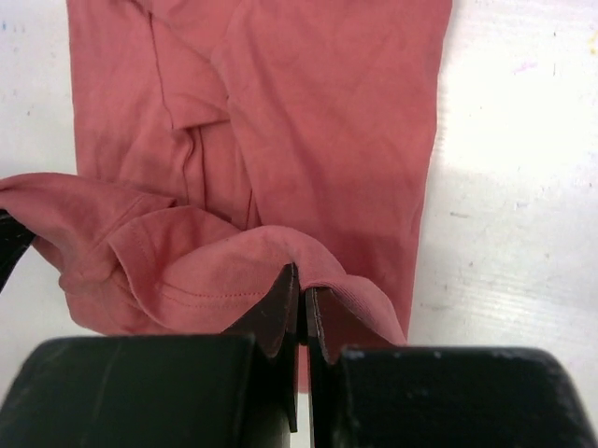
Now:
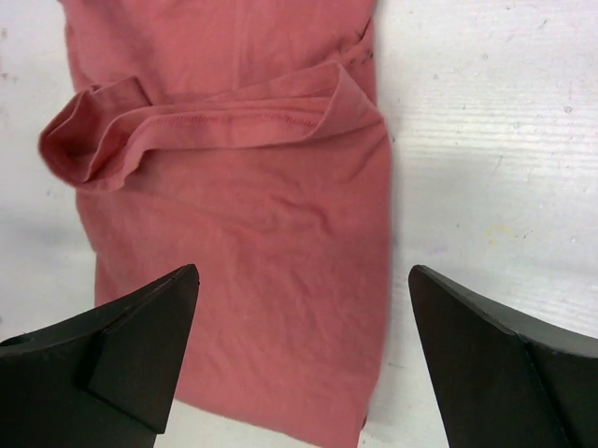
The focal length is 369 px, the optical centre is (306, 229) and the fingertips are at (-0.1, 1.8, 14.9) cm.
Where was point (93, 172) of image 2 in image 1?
out of view
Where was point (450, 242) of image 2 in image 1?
[542, 56]
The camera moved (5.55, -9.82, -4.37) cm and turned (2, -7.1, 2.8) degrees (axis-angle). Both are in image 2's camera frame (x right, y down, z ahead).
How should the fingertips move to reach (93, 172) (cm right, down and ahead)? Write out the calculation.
Match in image 1: out of view, so can't triangulate
Estimated depth ≈ 25.5 cm
Right of the camera ≈ -14.9 cm
Down from the camera ≈ -4.0 cm
From the fingertips = (right, down, depth) - fingertips = (-14.9, -4.0, 25.5) - (-0.1, 1.8, 14.9) = (-14.8, -5.8, 10.6) cm
Is that point where the fingertips would close? no
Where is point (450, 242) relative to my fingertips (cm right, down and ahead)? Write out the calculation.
Match in image 1: (542, 56)
Lens distortion: small
Corrected for the turn = (542, 56) rotated by (-2, 7.1, -2.8) degrees = (598, 43)
Disparity in y = 43 - 242 = -199 px
Pixels from centre = 43 - 229 = -186 px
Depth = (focal length * move down - pixels from centre * move ahead) / disparity = (369 * (-9.82) - (-186) * (-4.37)) / (-199) = (-3623.58 - 812.82) / (-199) = -4436.4 / (-199) = 22.3 cm
Right of the camera = (x - centre x) * depth / focal length = (450 - 306) * 22.3 / 369 = 8.7 cm
Down from the camera = (y - centre y) * depth / focal length = (242 - 229) * 22.3 / 369 = 0.8 cm
From the fingertips = (right, down, depth) - fingertips = (8.7, 0.8, 22.3) - (-0.1, 1.8, 14.9) = (8.8, -1.0, 7.4) cm
Is that point where the fingertips would close? no
